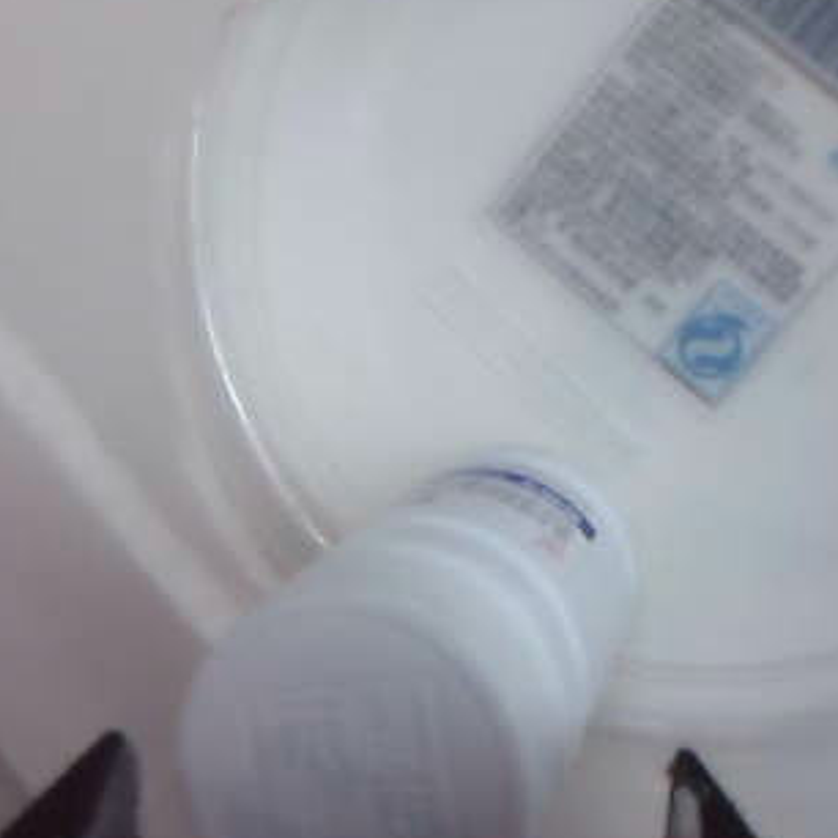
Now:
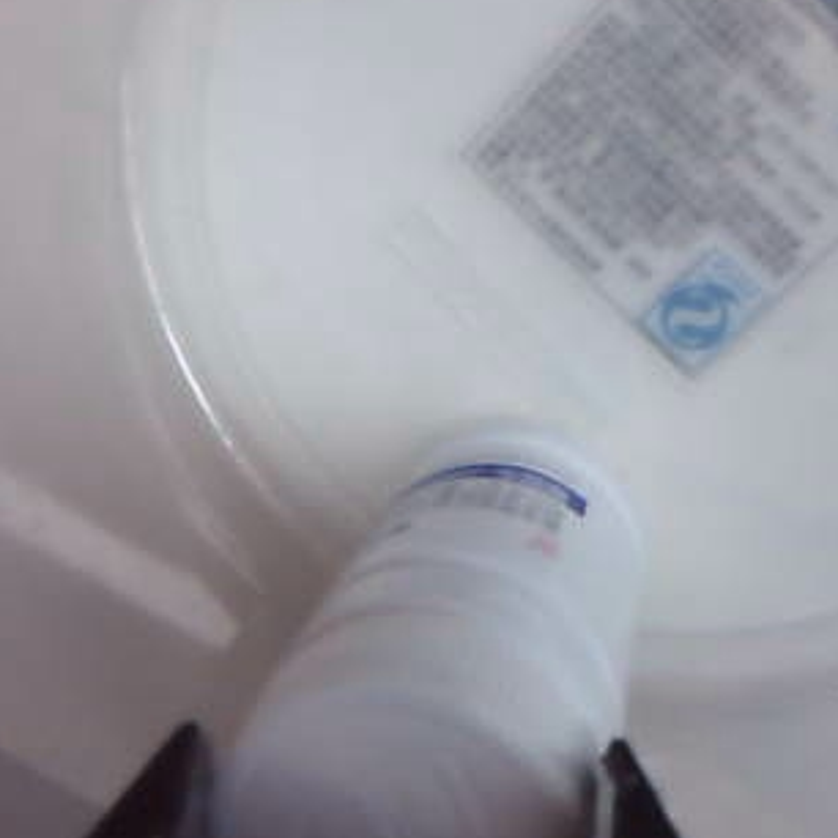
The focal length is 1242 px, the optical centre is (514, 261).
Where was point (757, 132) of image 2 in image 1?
[751, 170]
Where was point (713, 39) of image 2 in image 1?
[703, 89]
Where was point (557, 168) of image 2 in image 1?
[572, 218]
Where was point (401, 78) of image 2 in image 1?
[429, 147]
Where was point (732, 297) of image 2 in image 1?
[743, 325]
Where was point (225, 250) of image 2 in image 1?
[279, 316]
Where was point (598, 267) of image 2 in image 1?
[616, 306]
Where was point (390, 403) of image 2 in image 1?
[431, 451]
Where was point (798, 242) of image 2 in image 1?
[799, 268]
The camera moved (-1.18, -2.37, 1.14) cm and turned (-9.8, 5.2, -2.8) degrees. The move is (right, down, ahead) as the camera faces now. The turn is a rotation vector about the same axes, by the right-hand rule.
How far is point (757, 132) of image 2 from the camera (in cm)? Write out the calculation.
In image 1: (751, 170)
Lens distortion: small
With the camera's turn undone = (751, 170) rotated by (9.8, -5.2, 2.8) degrees = (650, -37)
Shift in y = -37 − 132 = -169 px
Pixels from centre = -37 − 261 = -298 px
Depth = (focal length × move down − pixels from centre × move ahead) / shift = (1242 × (-2.37) − (-298) × 1.14) / (-169) = (-2943.54 − (-339.72)) / (-169) = -2603.82 / (-169) = 15.4 cm
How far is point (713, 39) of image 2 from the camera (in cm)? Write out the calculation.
In image 1: (703, 89)
Lens distortion: small
With the camera's turn undone = (703, 89) rotated by (9.8, -5.2, 2.8) degrees = (607, -125)
Shift in y = -125 − 39 = -164 px
Pixels from centre = -125 − 261 = -386 px
Depth = (focal length × move down − pixels from centre × move ahead) / shift = (1242 × (-2.37) − (-386) × 1.14) / (-164) = (-2943.54 − (-440.04)) / (-164) = -2503.5 / (-164) = 15.3 cm
